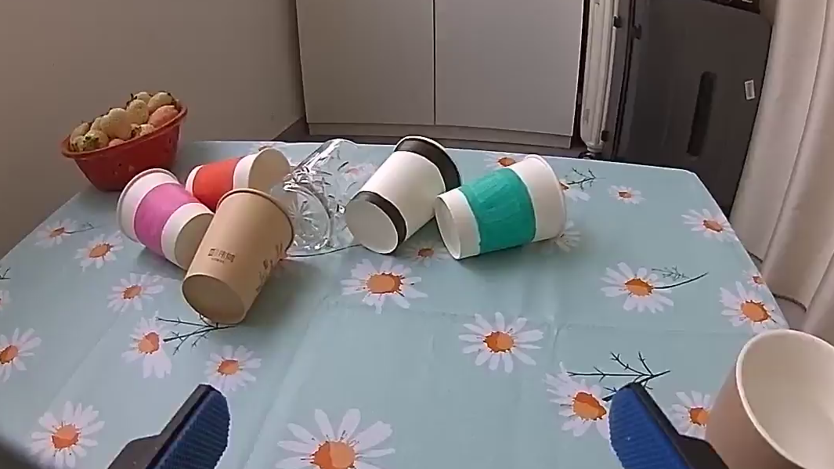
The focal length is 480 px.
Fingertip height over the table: 12.6 centimeters
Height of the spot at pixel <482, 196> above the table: 5.5 centimeters
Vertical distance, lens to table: 23.1 centimeters
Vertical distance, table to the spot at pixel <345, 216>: 2.9 centimeters
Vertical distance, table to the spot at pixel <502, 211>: 4.6 centimeters
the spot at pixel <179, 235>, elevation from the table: 4.2 centimeters
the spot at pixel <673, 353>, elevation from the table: 0.0 centimeters
